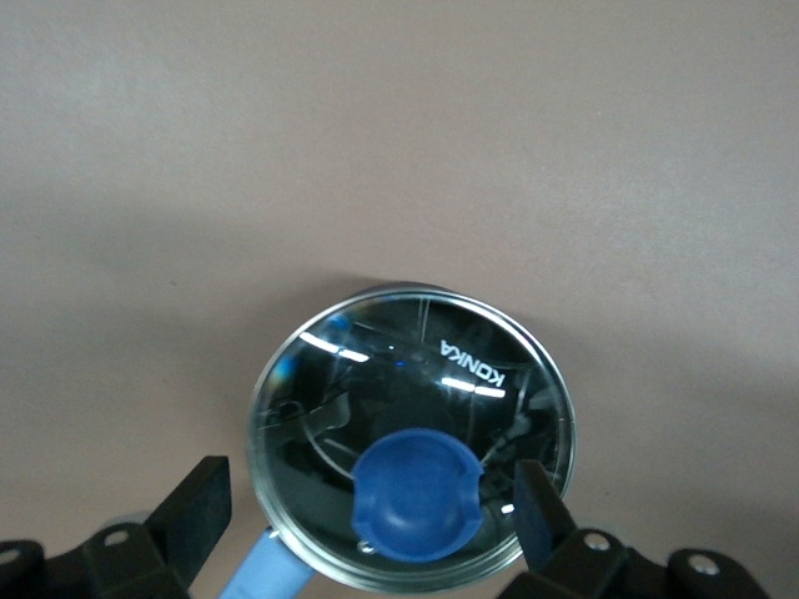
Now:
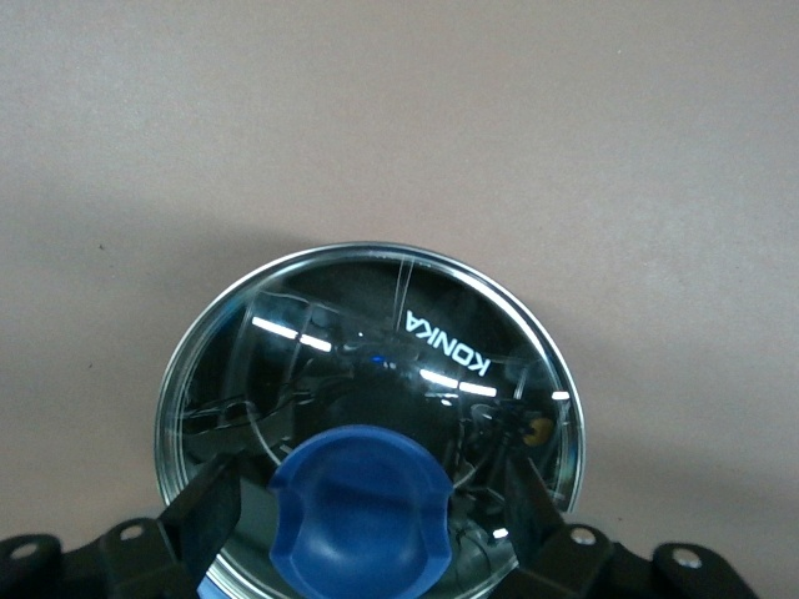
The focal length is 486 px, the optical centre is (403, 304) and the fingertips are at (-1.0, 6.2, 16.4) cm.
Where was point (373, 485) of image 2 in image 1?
[426, 470]
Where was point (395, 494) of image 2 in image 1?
[441, 476]
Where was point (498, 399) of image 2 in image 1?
[509, 402]
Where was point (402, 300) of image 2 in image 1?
[438, 331]
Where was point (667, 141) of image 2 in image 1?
[639, 183]
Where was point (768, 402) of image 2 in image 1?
[726, 394]
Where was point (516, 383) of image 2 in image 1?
[521, 387]
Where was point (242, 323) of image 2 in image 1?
[315, 349]
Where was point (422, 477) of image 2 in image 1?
[461, 464]
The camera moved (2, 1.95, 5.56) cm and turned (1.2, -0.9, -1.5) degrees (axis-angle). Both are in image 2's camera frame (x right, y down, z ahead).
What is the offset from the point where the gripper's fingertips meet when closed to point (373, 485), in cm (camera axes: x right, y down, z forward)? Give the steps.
Same point in image 1: (426, 470)
Lens distortion: small
With the camera's turn undone = (426, 470) rotated by (-1.2, 0.9, 1.5) degrees = (429, 482)
Parallax in x = 429 - 373 = 56 px
Pixels from centre = 429 - 403 = 26 px
Depth = (focal length * move right - pixels from centre * move ahead) / parallax = (486 * 2 - 26 * 5.56) / 56 = (972 - 144.56) / 56 = 827.44 / 56 = 14.8 cm
Right of the camera = (x - centre x) * depth / focal length = (373 - 403) * 14.8 / 486 = -0.9 cm
Down from the camera = (y - centre y) * depth / focal length = (485 - 304) * 14.8 / 486 = 5.5 cm
From the fingertips = (right, down, depth) - fingertips = (-0.9, 5.5, 14.8) - (-1.0, 6.2, 16.4) = (0.1, -0.7, -1.6) cm
Would closing now pinch that exact spot? yes
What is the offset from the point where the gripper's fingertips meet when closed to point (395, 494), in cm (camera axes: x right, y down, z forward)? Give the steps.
Same point in image 1: (441, 476)
Lens distortion: small
With the camera's turn undone = (441, 476) rotated by (-1.2, 0.9, 1.5) degrees = (444, 489)
Parallax in x = 444 - 395 = 49 px
Pixels from centre = 444 - 403 = 41 px
Depth = (focal length * move right - pixels from centre * move ahead) / parallax = (486 * 2 - 41 * 5.56) / 49 = (972 - 227.96) / 49 = 744.04 / 49 = 15.2 cm
Right of the camera = (x - centre x) * depth / focal length = (395 - 403) * 15.2 / 486 = -0.3 cm
Down from the camera = (y - centre y) * depth / focal length = (494 - 304) * 15.2 / 486 = 5.9 cm
From the fingertips = (right, down, depth) - fingertips = (-0.3, 5.9, 15.2) - (-1.0, 6.2, 16.4) = (0.7, -0.3, -1.2) cm
Would closing now pinch that exact spot? yes
